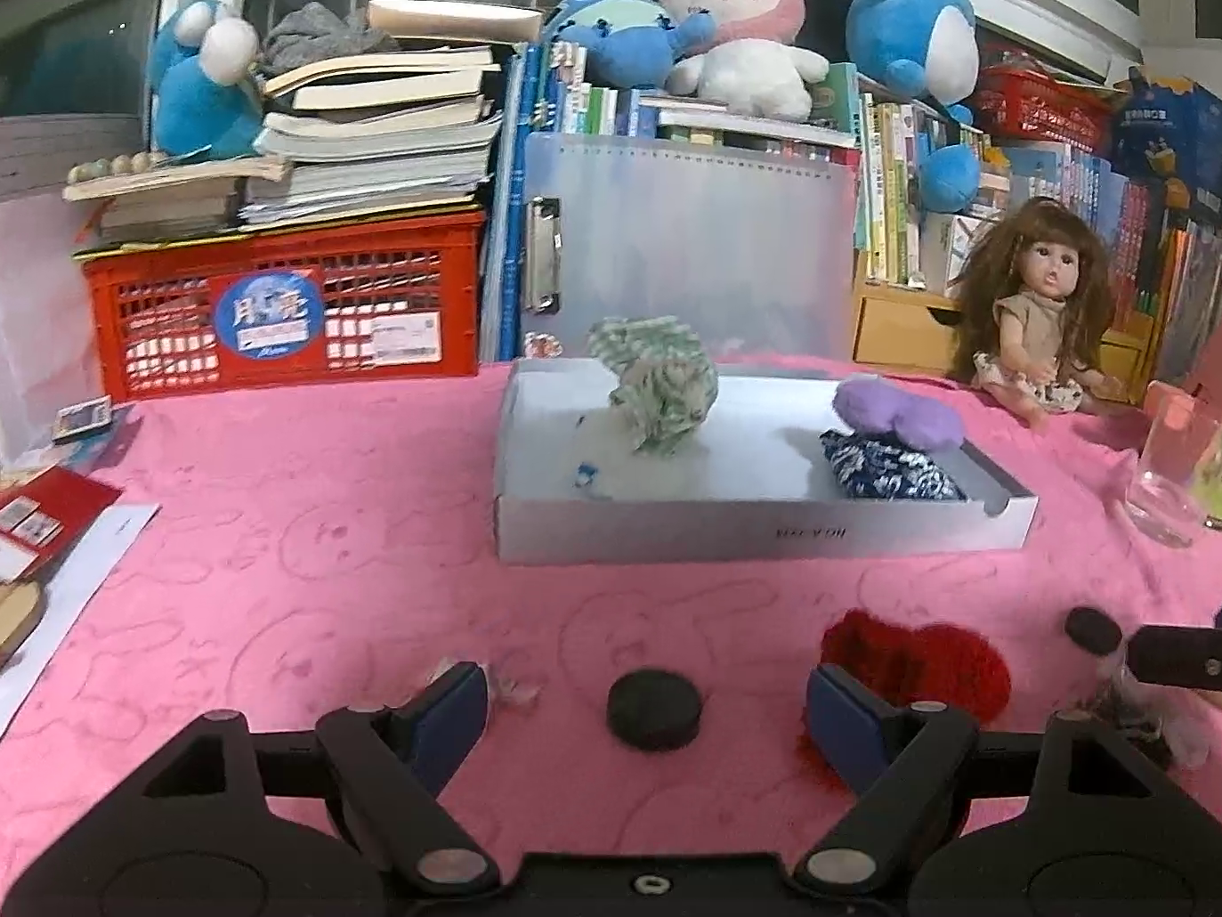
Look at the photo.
Question: Is the pink cloth seen at 298,558 positioned on the right or on the left of the white shallow box seen at 761,536, as seen in the image?
Answer: left

Question: Is the black round disc seen at 654,710 over 8cm wide? Answer yes or no.
Answer: no

Question: Horizontally in the image, is the smaller dark disc seen at 1092,627 on the left or the right of the red crate seen at 289,318?
Answer: right

